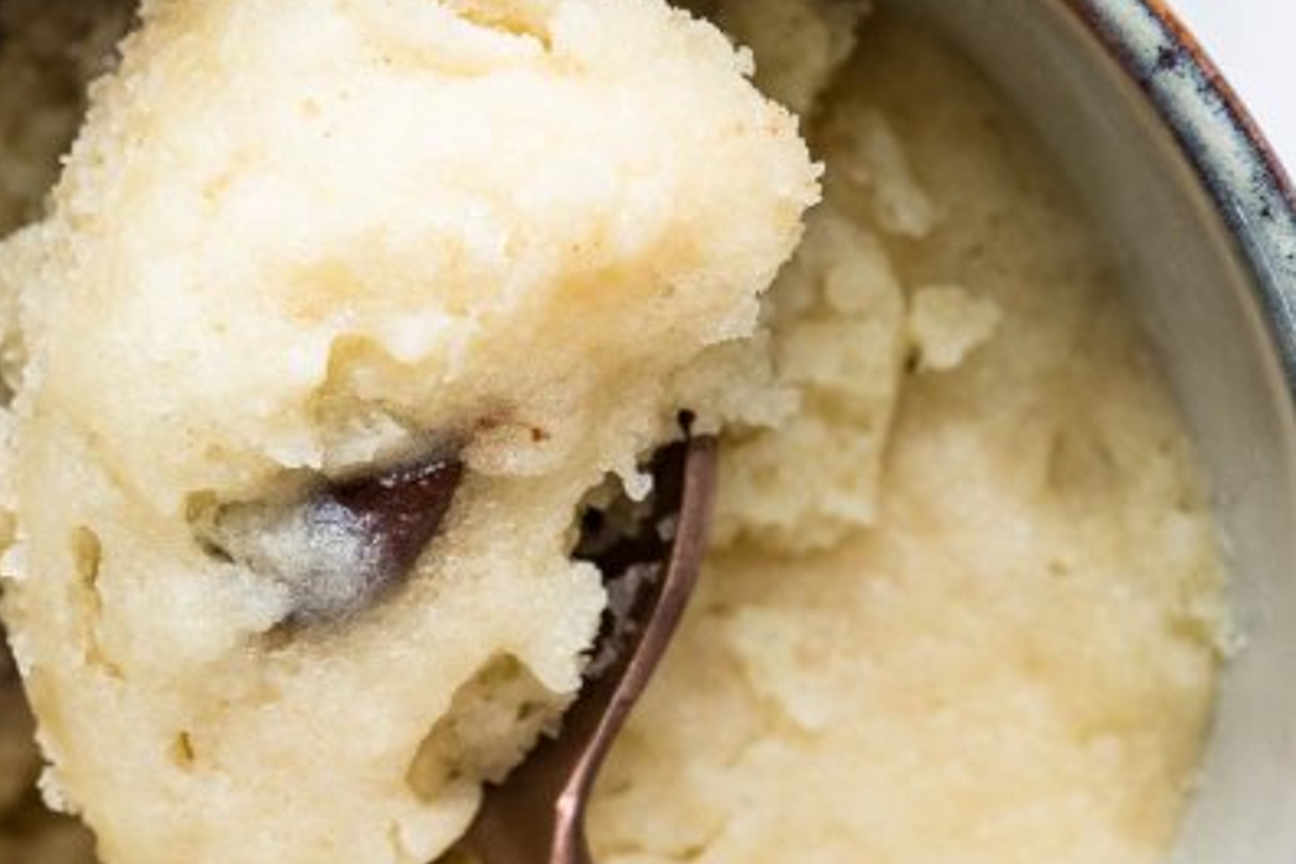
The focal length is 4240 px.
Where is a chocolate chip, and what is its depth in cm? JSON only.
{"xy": [342, 538], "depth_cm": 20.4}
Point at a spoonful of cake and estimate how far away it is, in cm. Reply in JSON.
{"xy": [355, 384], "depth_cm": 20.1}
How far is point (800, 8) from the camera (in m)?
0.216
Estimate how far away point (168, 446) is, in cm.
20.2
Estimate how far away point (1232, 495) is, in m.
0.215
